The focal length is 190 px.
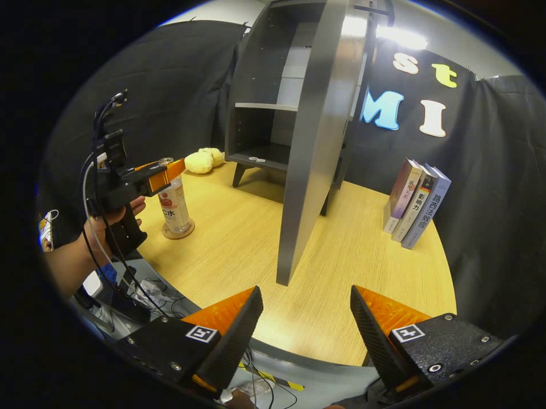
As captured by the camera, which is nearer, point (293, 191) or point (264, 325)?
point (293, 191)

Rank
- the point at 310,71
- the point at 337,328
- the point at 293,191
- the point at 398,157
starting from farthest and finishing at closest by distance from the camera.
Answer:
the point at 398,157
the point at 337,328
the point at 293,191
the point at 310,71

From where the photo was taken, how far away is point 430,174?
341 millimetres

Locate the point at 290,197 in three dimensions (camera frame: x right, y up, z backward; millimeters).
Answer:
(13, 6, -128)

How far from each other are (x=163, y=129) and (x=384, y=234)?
125.2 centimetres

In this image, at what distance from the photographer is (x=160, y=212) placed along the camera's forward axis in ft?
1.603

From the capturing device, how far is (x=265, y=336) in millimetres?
222

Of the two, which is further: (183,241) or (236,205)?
(236,205)

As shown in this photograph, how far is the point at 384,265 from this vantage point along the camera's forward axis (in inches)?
14.10

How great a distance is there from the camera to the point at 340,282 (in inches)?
12.78

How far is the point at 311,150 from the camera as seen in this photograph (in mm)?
105

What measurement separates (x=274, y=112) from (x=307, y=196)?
72.4 centimetres

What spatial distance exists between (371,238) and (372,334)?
0.443 metres

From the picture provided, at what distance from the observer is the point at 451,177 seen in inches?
23.19

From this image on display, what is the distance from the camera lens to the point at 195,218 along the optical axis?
48.0 cm

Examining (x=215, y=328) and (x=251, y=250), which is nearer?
(x=215, y=328)

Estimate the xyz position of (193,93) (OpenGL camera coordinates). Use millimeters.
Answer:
(-531, 759, -840)

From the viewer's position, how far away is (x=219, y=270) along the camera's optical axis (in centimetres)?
34.2

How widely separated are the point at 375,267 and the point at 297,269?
0.188m

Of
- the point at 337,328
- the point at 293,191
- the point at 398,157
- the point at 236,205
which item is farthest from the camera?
the point at 398,157

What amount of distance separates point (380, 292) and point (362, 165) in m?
0.794

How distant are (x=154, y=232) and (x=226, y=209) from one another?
229mm

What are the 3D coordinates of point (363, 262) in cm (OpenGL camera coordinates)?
(20.9, -15.7, -37.2)
